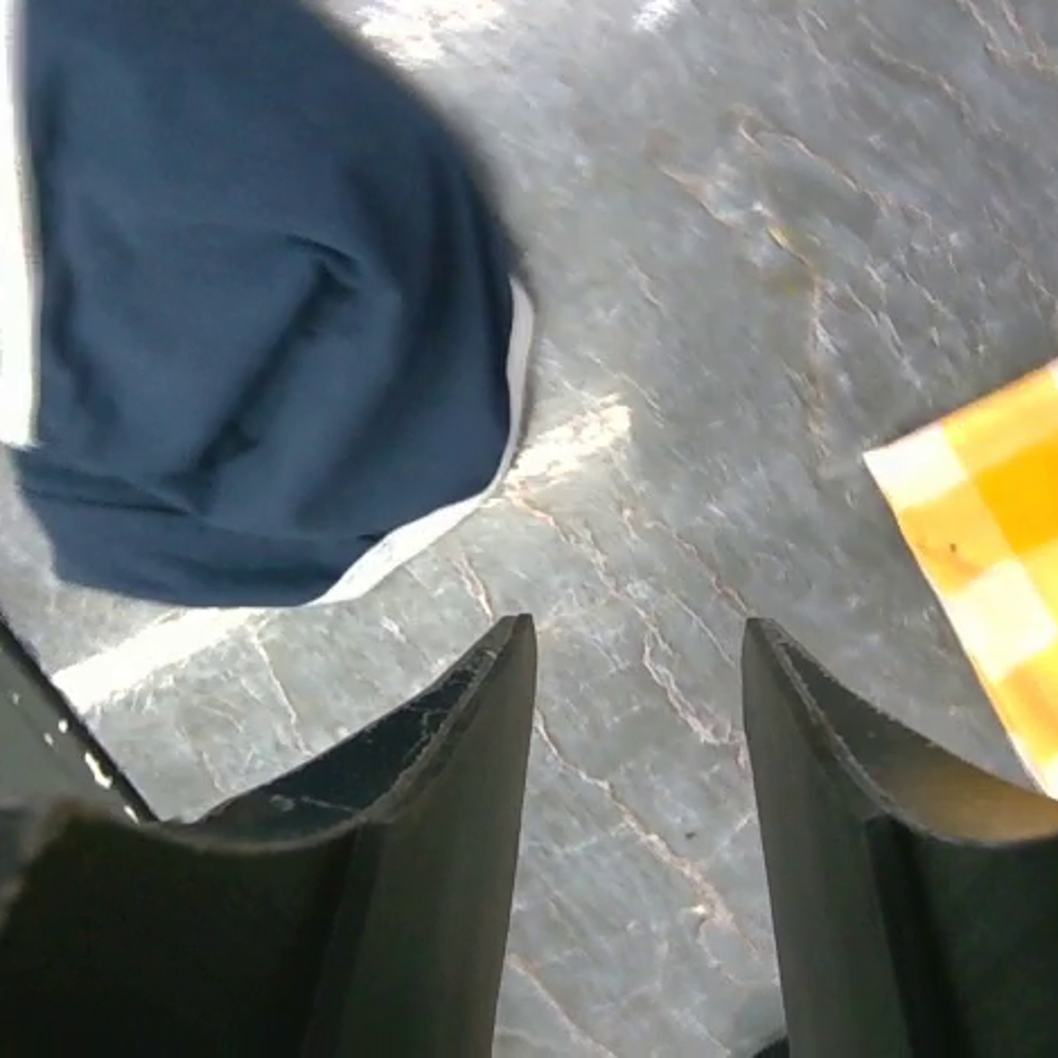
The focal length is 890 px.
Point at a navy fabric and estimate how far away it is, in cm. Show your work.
Position in the image: (276, 258)
Opposite edges: (44, 287), (511, 295)
Span in pixels = √((511 - 44)² + (295 - 287)²) = 467 px
Real span ≈ 10.7 cm
Depth = focal length · real span / span in pixels = 890 · 10.7 / 467 = 20.4 cm
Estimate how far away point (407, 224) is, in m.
0.193
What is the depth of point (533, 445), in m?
0.223
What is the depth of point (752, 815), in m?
0.256
